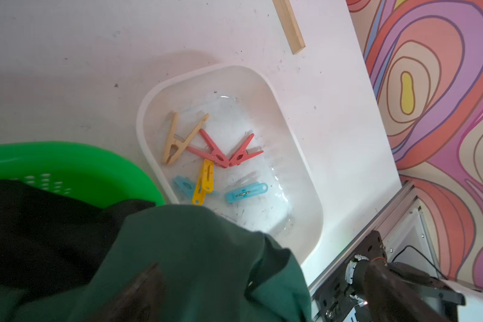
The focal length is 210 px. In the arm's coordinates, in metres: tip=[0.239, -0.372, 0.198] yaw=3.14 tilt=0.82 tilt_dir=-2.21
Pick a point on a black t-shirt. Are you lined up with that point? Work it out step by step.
Black t-shirt: at (28, 232)
Spot straight below the gripper: (232, 257)
Gap right in the picture ≈ -0.103 m
Gap up in the picture ≈ 0.015 m
Picture right, in the arm's axes = (cos(yaw), sin(yaw)) = (cos(3.14), sin(3.14)) = (-1.000, 0.002)
Picture up, in the arm's axes = (-sin(yaw), cos(yaw)) = (-0.002, -1.000)
Move = gap right × picture right + gap up × picture up = -0.103 × (-1.000, 0.002) + 0.015 × (-0.002, -1.000) = (0.103, -0.015) m
Goal = tip + move = (0.239, -0.372) + (0.103, -0.015) = (0.342, -0.387) m
Distance to move = √(0.103² + (-0.015)²) = 0.104 m
Lined up (within 0.02 m)? 0.104 ≥ 0.02, so no
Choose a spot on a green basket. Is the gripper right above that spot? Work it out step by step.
Green basket: at (60, 159)
Spot straight below the gripper: (232, 257)
Gap right in the picture ≈ -0.093 m
Gap up in the picture ≈ 0.056 m
Picture right, in the arm's axes = (cos(yaw), sin(yaw)) = (cos(3.14), sin(3.14)) = (-1.000, 0.002)
Picture up, in the arm's axes = (-sin(yaw), cos(yaw)) = (-0.002, -1.000)
Move = gap right × picture right + gap up × picture up = -0.093 × (-1.000, 0.002) + 0.056 × (-0.002, -1.000) = (0.093, -0.056) m
Goal = tip + move = (0.239, -0.372) + (0.093, -0.056) = (0.332, -0.428) m
Distance to move = √(0.093² + (-0.056)²) = 0.109 m
Lined up (within 0.02 m)? 0.109 ≥ 0.02, so no
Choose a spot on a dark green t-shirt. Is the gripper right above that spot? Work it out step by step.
Dark green t-shirt: at (188, 264)
Spot straight below the gripper: (232, 257)
Gap right in the picture ≈ -0.024 m
Gap up in the picture ≈ -0.001 m
Picture right, in the arm's axes = (cos(yaw), sin(yaw)) = (cos(3.14), sin(3.14)) = (-1.000, 0.002)
Picture up, in the arm's axes = (-sin(yaw), cos(yaw)) = (-0.002, -1.000)
Move = gap right × picture right + gap up × picture up = -0.024 × (-1.000, 0.002) + (-0.001) × (-0.002, -1.000) = (0.024, 0.001) m
Goal = tip + move = (0.239, -0.372) + (0.024, 0.001) = (0.263, -0.371) m
Distance to move = √(0.024² + 0.001²) = 0.024 m
Lined up (within 0.02 m)? 0.024 ≥ 0.02, so no
